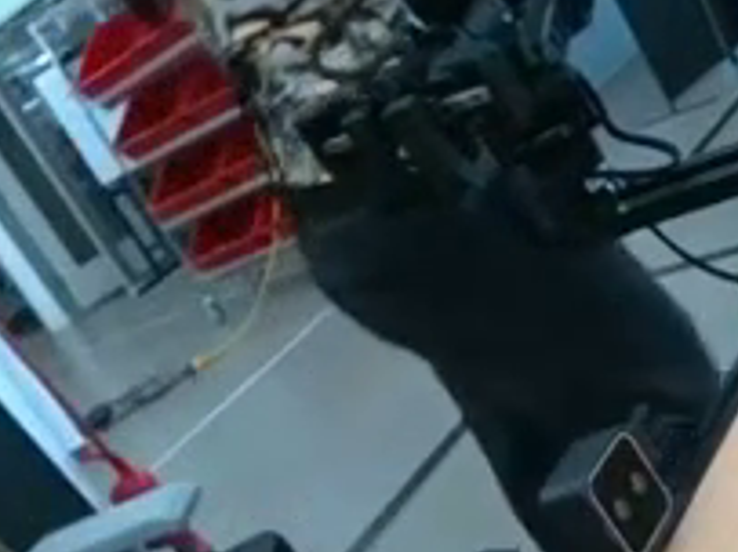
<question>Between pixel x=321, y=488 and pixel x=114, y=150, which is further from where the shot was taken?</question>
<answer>pixel x=114, y=150</answer>
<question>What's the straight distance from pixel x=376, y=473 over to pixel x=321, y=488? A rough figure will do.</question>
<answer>0.2 m</answer>
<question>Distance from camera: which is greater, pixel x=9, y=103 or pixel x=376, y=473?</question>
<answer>pixel x=9, y=103</answer>
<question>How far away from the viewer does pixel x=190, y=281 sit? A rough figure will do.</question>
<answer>5.0 m</answer>
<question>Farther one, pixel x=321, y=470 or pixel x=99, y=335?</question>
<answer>pixel x=99, y=335</answer>
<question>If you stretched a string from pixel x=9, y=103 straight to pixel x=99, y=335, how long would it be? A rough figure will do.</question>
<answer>1.0 m</answer>
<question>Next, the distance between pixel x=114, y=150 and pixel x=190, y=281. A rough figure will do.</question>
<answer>0.6 m</answer>
